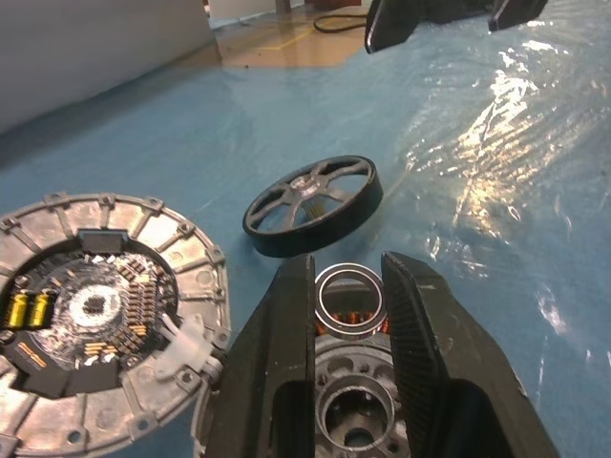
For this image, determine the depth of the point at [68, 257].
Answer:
Roughly 0.132 m.
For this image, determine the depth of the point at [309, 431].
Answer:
Roughly 0.063 m.
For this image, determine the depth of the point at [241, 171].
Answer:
Roughly 0.310 m.
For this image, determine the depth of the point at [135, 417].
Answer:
Roughly 0.106 m.
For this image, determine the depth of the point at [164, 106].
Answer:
Roughly 0.501 m.
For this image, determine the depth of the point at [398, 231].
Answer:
Roughly 0.219 m.
